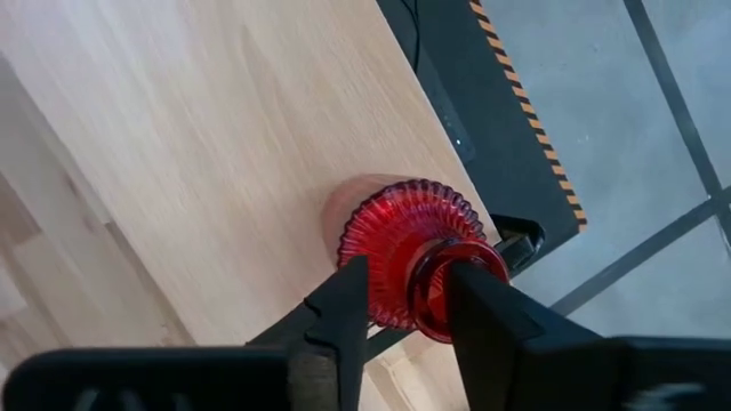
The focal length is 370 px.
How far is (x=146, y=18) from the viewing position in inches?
7.97

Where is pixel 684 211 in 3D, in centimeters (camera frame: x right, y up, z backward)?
(126.5, -2.4, -148.0)

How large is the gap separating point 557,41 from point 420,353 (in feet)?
4.486

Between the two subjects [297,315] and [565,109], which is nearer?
[297,315]

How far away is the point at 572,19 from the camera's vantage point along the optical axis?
4.427ft

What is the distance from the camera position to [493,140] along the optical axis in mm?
1293

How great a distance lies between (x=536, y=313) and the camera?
6.8cm

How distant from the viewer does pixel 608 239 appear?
4.668 feet

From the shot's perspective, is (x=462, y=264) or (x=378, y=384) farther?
(x=378, y=384)

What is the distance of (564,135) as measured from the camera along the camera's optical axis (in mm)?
1365

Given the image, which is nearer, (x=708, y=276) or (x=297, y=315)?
(x=297, y=315)

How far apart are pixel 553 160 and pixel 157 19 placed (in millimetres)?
1392

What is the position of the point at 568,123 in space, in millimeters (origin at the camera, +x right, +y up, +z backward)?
(727, 306, -1365)

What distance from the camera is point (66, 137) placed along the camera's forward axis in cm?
19.8

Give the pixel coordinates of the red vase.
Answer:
[417, 268]

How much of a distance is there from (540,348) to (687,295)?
195.8 cm

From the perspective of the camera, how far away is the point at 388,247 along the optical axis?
0.130 m

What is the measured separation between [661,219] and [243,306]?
1.751m
